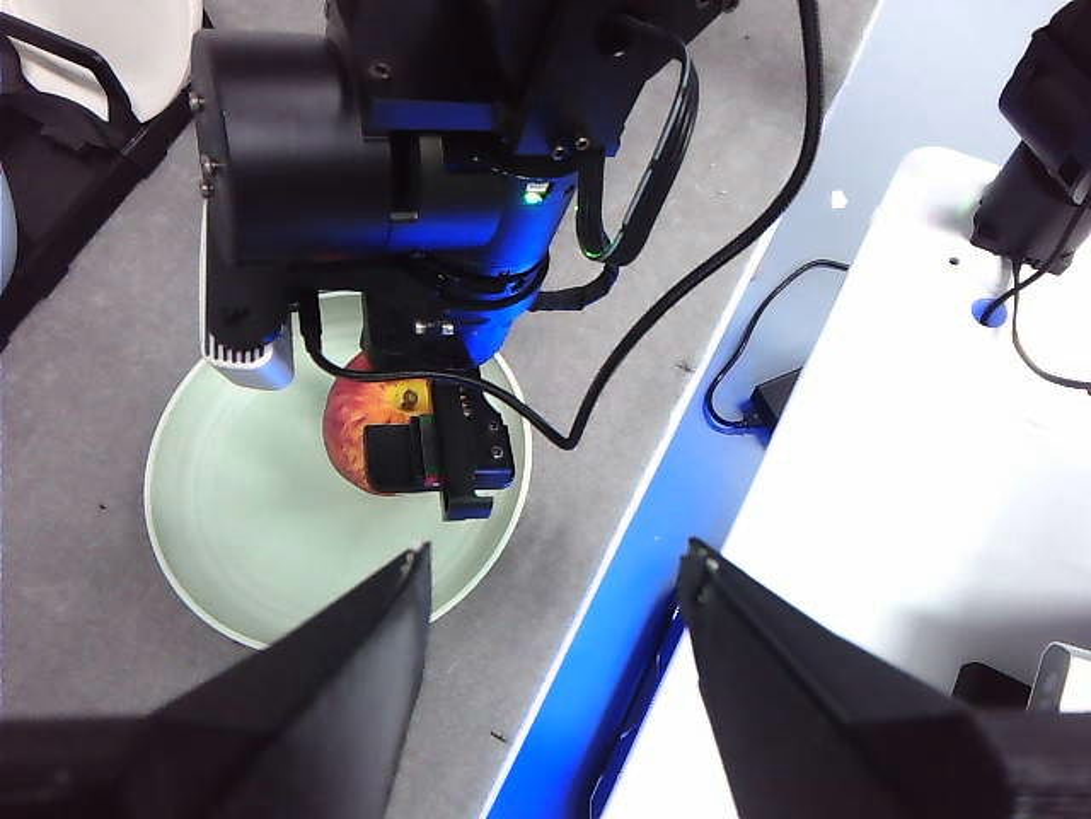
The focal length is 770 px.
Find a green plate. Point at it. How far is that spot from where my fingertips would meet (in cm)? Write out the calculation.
Where the fingertips would meet: at (558, 567), depth ~ 13.3 cm
Green plate: at (263, 536), depth ~ 41.0 cm
Forward = object depth - fingertip depth = 41.0 - 13.3 = 27.7 cm
Right of the fingertips ~ -15.6 cm
Down from the fingertips ~ 3.9 cm
Straight-line distance = sqrt(forward**2 + right**2 + down**2) = sqrt(27.7**2 + (-15.6)**2 + 3.9**2) = 32.0 cm
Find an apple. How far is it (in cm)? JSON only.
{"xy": [358, 405], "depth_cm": 35.7}
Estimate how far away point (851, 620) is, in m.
0.388
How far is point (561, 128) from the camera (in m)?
0.211
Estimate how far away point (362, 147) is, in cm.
20.3
